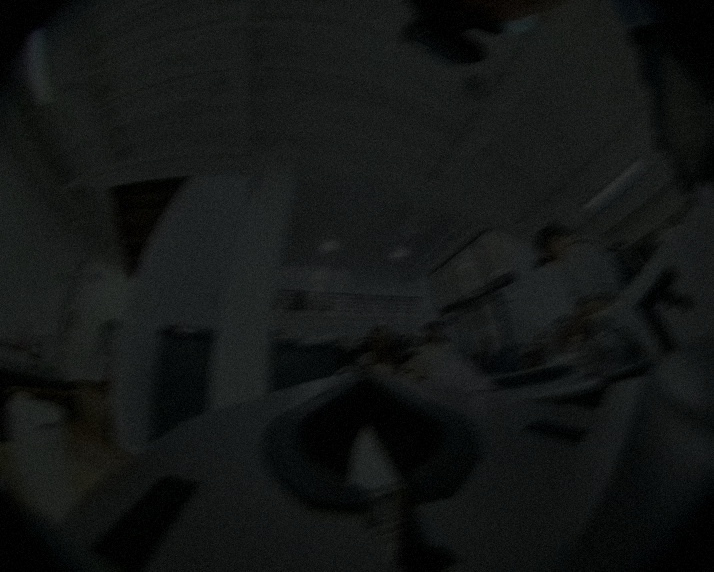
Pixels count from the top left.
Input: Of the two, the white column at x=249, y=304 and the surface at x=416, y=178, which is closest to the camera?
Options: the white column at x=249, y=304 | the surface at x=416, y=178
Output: the white column at x=249, y=304
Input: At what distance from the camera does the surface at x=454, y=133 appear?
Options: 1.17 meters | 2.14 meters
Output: 1.17 meters
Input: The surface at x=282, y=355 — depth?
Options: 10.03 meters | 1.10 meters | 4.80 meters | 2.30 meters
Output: 1.10 meters
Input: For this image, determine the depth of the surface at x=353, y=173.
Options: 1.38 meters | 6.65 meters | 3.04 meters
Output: 1.38 meters
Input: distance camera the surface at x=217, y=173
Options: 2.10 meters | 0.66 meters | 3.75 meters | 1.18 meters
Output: 1.18 meters
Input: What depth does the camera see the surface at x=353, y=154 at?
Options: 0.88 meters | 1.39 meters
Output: 1.39 meters
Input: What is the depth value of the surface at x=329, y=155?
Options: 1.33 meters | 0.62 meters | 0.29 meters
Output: 1.33 meters
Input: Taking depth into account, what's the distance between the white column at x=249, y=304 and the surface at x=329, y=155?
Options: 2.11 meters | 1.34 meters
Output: 1.34 meters
